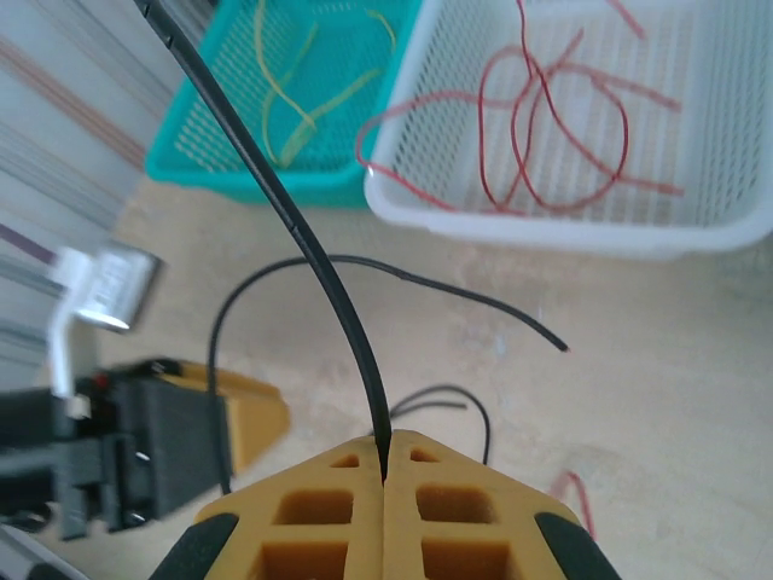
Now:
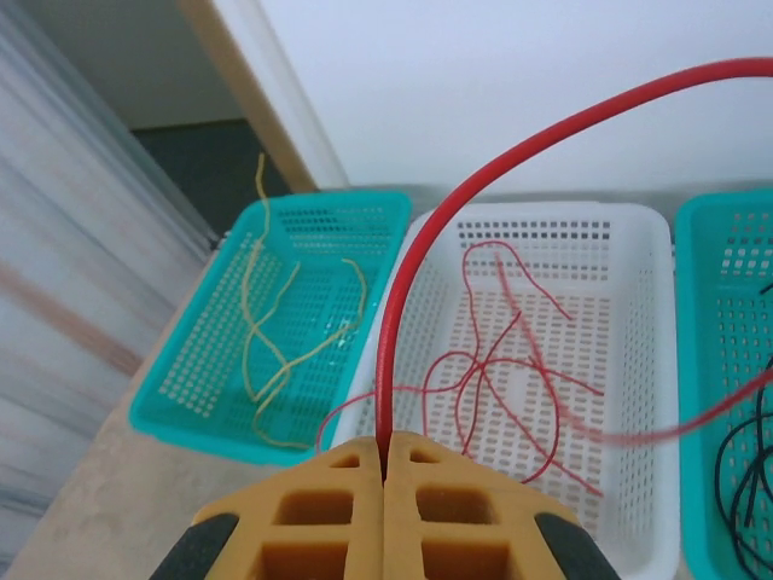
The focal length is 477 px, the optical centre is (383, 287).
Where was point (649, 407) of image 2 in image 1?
[756, 76]
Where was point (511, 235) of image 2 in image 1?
out of view
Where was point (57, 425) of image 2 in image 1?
[74, 213]
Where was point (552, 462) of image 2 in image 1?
[618, 178]
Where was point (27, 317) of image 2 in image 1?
[15, 83]
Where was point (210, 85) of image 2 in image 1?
out of view
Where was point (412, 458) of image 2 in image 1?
on the gripper
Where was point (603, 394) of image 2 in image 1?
[680, 108]
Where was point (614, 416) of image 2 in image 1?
[693, 126]
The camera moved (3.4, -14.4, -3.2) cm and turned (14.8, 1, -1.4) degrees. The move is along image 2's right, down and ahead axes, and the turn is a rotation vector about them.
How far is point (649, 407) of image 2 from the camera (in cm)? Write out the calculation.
In image 1: (756, 76)
Lens distortion: small
Without the rotation = (756, 76) rotated by (-14.8, -1, 1.4) degrees = (720, 221)
Shift in y = 221 - 407 = -186 px
Pixels from centre = 221 - 287 = -66 px
Depth = (focal length * move down - pixels from centre * move ahead) / shift = (477 * (-14.4) - (-66) * (-3.2)) / (-186) = (-6868.8 - 211.2) / (-186) = -7080 / (-186) = 38.1 cm
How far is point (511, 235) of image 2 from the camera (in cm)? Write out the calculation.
In image 1: out of view, so can't triangulate
Estimated depth ≈ 54.1 cm
